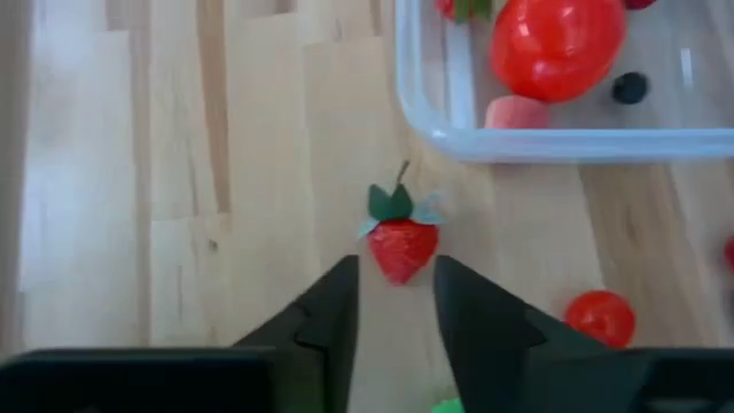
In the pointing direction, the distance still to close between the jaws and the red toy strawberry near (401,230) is 5 centimetres.
